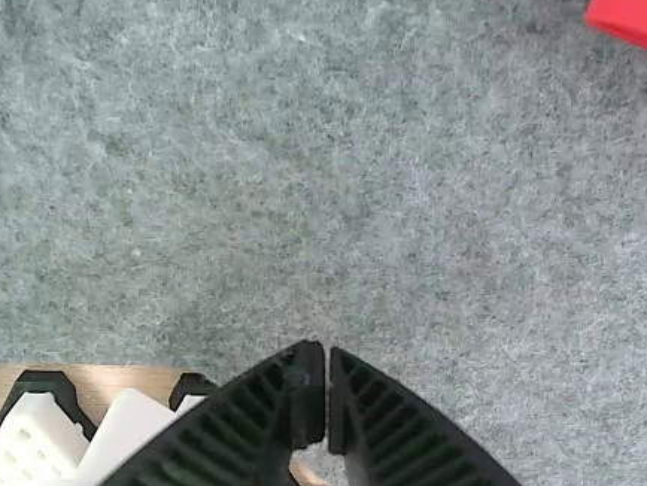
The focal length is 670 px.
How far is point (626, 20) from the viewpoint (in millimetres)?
159

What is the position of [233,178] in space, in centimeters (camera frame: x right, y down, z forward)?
(-2.8, -2.0, 21.1)

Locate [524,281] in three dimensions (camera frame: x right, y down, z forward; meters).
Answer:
(0.067, 0.013, 0.221)

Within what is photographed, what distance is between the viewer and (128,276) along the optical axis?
225mm

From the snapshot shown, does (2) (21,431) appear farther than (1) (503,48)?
Yes

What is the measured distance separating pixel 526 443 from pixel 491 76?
0.14 m

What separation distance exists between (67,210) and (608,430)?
0.20 metres

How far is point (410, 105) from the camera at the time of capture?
201 millimetres

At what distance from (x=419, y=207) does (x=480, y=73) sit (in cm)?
4.5

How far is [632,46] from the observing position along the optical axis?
7.56 inches

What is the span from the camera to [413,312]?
0.23 metres

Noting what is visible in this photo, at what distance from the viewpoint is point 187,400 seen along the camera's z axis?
23.8 cm

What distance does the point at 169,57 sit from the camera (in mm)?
199

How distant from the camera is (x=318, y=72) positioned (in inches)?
7.81

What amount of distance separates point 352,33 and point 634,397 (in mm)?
162

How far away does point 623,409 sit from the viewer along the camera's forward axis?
0.24 meters

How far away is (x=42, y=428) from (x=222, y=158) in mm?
111

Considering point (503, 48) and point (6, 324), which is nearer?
point (503, 48)

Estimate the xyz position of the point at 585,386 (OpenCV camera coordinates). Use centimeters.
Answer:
(9.4, 5.2, 23.5)

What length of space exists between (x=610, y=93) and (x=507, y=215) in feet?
0.16

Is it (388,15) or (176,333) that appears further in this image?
(176,333)
